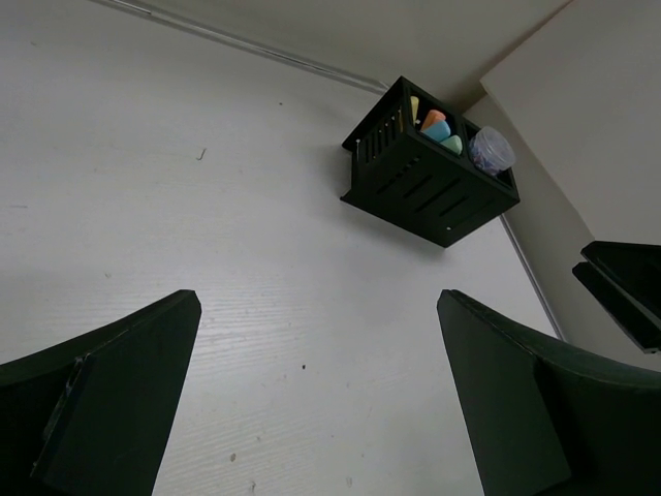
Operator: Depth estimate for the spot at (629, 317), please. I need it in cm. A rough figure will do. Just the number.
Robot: 32
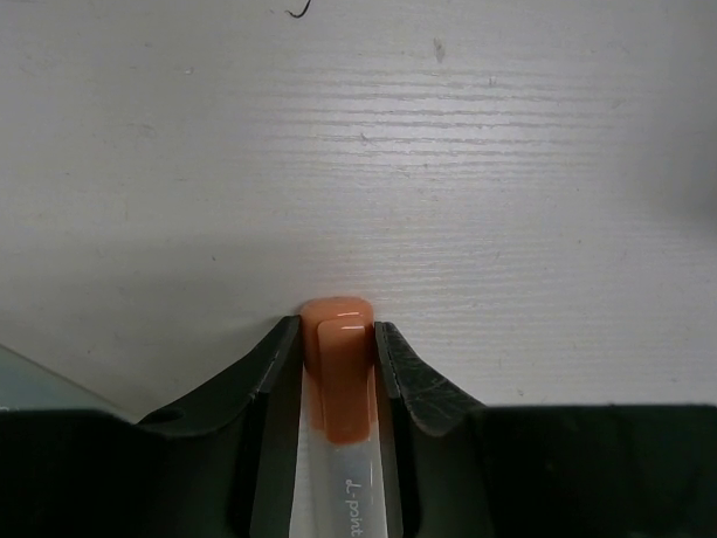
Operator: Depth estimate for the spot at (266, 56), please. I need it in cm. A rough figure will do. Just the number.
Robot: 14
